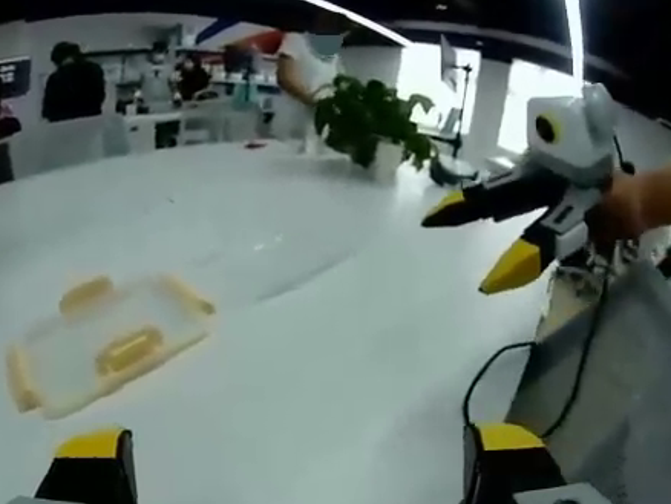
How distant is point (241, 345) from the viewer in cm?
26.1

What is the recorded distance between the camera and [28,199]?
0.484 metres

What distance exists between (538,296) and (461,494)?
1.255ft

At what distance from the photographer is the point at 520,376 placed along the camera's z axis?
27.9 cm

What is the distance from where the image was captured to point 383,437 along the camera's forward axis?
0.667ft

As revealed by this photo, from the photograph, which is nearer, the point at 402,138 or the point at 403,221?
the point at 403,221

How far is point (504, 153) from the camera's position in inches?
191.04

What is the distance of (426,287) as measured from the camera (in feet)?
1.339

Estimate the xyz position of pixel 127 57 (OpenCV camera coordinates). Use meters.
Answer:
(-2.805, -2.877, 3.307)

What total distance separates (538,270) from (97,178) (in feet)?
2.887

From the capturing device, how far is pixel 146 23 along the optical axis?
10.907 feet

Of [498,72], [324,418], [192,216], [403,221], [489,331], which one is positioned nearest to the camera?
[324,418]

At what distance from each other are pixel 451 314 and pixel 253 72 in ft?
15.022

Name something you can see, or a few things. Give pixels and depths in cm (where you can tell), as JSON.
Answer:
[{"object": "clear plastic food container", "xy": [108, 345]}, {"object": "black cable", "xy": [480, 374]}, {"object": "white table", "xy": [307, 356], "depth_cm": 26.6}]

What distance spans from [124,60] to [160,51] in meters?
0.530

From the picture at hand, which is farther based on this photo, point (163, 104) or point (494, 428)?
point (163, 104)

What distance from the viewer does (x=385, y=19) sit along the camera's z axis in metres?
4.659

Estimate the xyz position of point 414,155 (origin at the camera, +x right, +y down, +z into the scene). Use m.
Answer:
(0.227, -0.274, 0.879)
